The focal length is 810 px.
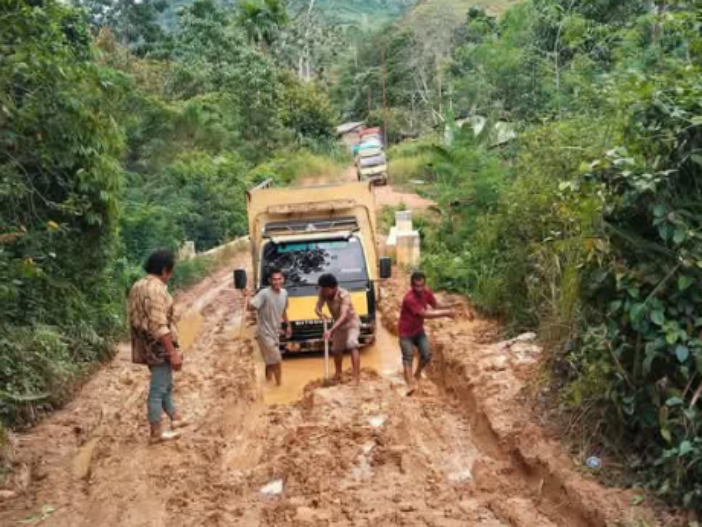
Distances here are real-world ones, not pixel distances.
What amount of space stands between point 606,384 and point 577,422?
0.49 m

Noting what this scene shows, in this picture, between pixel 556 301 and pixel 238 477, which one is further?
pixel 556 301

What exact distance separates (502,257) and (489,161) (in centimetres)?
498

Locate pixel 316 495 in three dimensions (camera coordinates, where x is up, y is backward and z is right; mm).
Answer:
(-1811, -6285, -269)

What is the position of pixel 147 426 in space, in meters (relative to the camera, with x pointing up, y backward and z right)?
(-1.74, -8.56, -2.17)

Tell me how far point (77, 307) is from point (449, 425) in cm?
587

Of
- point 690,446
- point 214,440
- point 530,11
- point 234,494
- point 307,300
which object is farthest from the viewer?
point 530,11

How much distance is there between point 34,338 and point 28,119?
271 cm

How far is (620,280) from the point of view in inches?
241

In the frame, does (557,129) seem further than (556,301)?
Yes

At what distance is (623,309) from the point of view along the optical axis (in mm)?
6201

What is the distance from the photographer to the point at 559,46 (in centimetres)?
2654

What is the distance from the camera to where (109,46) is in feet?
94.8

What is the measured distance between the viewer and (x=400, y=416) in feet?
27.6

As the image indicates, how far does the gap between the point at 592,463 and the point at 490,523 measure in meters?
1.01

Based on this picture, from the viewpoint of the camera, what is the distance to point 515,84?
94.9 feet

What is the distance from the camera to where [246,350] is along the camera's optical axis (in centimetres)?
1282

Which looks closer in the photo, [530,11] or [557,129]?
[557,129]

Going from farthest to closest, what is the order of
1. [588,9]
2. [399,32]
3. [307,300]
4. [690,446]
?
[399,32] → [588,9] → [307,300] → [690,446]

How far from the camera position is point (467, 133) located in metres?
20.9

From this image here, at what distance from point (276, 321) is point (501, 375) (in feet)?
8.91

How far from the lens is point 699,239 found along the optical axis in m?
5.79

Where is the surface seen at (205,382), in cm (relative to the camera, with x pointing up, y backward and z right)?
(-163, -1098, -199)
